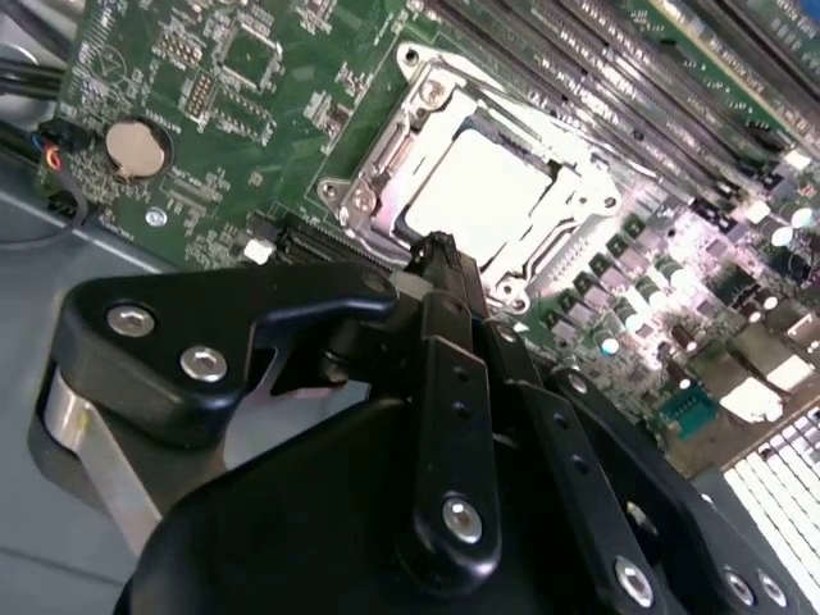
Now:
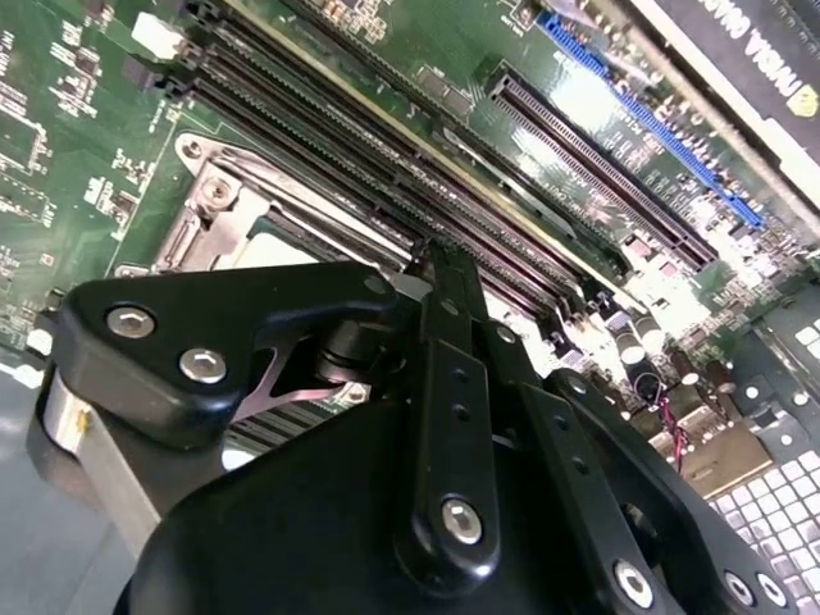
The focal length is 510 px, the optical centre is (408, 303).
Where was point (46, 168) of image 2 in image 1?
[276, 86]
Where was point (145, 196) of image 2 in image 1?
[358, 108]
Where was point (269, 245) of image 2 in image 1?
[473, 143]
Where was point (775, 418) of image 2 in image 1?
out of view
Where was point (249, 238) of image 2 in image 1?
[454, 139]
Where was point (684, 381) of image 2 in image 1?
out of view
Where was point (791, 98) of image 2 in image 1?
out of view
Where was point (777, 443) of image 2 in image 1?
out of view
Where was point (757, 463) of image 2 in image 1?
out of view
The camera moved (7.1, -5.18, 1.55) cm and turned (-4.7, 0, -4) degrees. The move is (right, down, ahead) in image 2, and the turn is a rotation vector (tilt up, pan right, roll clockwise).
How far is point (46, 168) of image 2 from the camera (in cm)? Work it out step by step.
Match in image 1: (276, 86)
Lens distortion: small
Without the rotation = (276, 86) rotated by (4.7, 0, 4) degrees = (288, 26)
Disparity in x = 288 - 46 = 242 px
Pixels from centre = 288 - 408 = -120 px
Depth = (focal length * move right - pixels from centre * move ahead) / disparity = (510 * 7.1 - (-120) * 1.55) / 242 = (3621 - (-186)) / 242 = 3807 / 242 = 15.7 cm
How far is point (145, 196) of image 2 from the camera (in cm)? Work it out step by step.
Match in image 1: (358, 108)
Lens distortion: small
Without the rotation = (358, 108) rotated by (4.7, 0, 4) degrees = (372, 55)
Disparity in x = 372 - 145 = 227 px
Pixels from centre = 372 - 408 = -36 px
Depth = (focal length * move right - pixels from centre * move ahead) / disparity = (510 * 7.1 - (-36) * 1.55) / 227 = (3621 - (-55.8)) / 227 = 3676.8 / 227 = 16.2 cm
